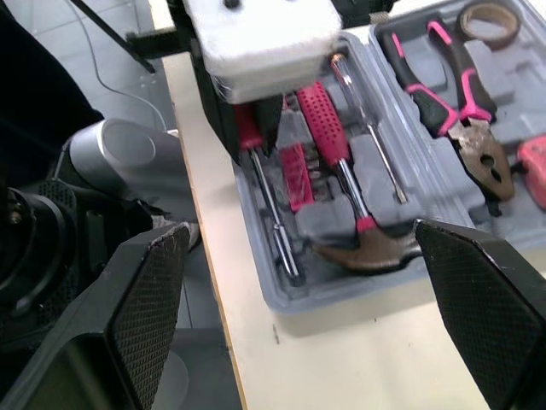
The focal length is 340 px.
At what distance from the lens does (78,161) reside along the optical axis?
1.142ft

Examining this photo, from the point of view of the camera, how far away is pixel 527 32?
0.809 ft

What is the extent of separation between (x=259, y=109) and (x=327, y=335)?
0.141m

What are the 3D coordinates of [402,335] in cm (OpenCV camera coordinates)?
(7.5, 7.5, 19.1)

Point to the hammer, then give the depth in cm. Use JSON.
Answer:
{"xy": [367, 248], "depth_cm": 20.0}

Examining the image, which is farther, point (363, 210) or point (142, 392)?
point (363, 210)

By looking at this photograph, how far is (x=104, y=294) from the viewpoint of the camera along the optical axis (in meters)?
0.062

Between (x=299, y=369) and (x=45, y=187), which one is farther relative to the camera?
(x=45, y=187)

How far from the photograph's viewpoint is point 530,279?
0.205 ft

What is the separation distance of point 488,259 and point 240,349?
0.559 feet

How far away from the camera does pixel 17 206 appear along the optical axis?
0.232 metres

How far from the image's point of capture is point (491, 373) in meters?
0.068

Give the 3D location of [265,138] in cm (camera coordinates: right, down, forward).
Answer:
(-0.5, -4.4, 21.8)

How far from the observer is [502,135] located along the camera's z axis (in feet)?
0.717

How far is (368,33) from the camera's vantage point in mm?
265

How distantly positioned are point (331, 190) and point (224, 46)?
14.4cm

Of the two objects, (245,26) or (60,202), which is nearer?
(245,26)

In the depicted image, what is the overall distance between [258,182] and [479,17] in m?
0.220
